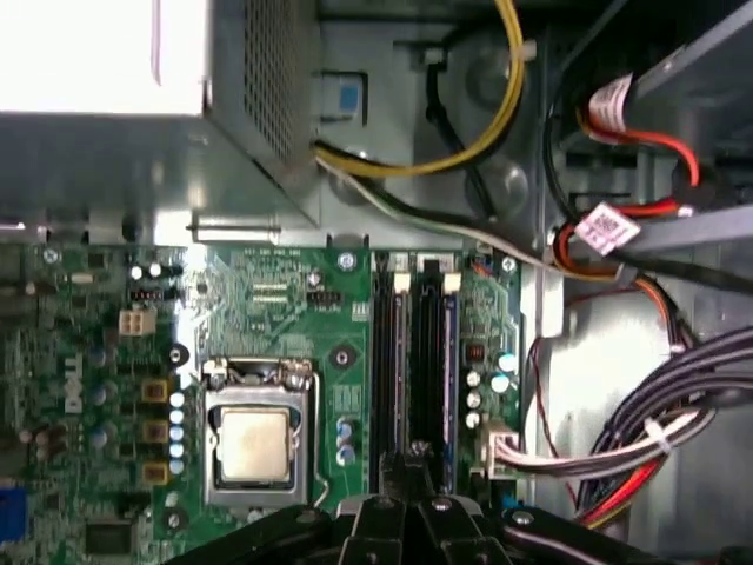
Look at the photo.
Question: Judging by the image, how wide do you think the processor socket seen at <254, 434> is? No need to be exact.
Answer: 3 cm wide.

Question: Could you estimate how far the motherboard seen at <194, 391> is from the camera? No need to be exact.
Answer: The depth is 21 cm.

